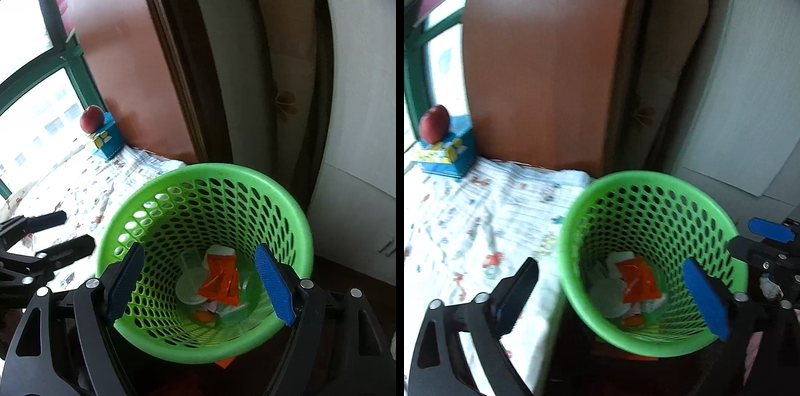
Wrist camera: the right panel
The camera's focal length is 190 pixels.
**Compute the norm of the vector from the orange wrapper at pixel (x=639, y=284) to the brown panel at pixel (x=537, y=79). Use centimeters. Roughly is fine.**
approx 41 cm

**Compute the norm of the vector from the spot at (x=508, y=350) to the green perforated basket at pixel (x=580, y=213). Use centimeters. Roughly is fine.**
approx 20 cm

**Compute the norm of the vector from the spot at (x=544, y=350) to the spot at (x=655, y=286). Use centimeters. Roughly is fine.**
approx 26 cm

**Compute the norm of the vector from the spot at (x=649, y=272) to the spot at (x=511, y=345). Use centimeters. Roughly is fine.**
approx 30 cm

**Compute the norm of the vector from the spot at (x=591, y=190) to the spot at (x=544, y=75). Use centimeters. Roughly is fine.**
approx 19 cm

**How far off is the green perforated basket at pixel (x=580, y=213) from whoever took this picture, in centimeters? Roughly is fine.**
It's roughly 24 cm from the lens.

